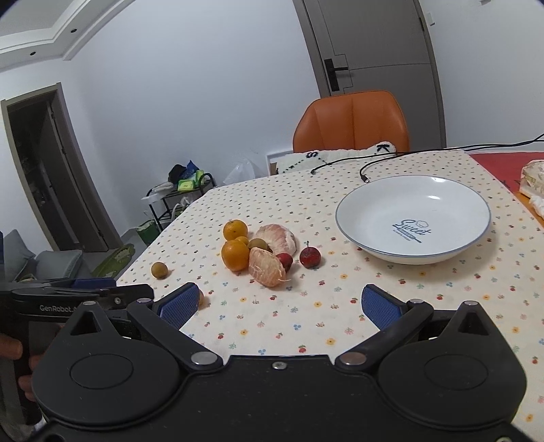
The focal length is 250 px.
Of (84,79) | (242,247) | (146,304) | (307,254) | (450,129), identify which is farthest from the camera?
(84,79)

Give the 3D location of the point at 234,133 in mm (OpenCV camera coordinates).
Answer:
(-353, -706, 1863)

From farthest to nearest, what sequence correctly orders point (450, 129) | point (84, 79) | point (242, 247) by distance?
point (84, 79) > point (450, 129) > point (242, 247)

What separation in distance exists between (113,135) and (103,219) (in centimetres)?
92.2

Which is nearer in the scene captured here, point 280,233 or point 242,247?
point 242,247

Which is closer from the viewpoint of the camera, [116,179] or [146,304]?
[146,304]

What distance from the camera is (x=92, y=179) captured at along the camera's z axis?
2173 mm

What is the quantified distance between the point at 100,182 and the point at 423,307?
3009mm

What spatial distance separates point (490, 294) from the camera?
18.0cm

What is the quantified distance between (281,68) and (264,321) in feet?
5.79

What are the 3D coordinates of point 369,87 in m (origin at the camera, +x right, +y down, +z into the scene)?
(0.616, -0.943, 1.485)

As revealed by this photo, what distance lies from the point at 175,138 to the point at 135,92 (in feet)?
2.04

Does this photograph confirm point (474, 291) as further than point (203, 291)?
No

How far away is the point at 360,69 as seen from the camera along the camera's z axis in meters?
1.43

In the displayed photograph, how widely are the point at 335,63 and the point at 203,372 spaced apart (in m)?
1.84

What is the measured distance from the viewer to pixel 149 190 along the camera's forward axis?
2114 mm

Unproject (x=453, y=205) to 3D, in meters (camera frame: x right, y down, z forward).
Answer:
(0.248, -0.028, 0.302)

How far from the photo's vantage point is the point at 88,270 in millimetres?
1319

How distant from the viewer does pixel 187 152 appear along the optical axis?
2014mm

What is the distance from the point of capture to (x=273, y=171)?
1867 millimetres

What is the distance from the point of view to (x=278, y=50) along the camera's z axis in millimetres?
1477

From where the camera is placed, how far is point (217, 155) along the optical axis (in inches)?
78.00

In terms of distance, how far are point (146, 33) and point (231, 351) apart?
241.8 centimetres
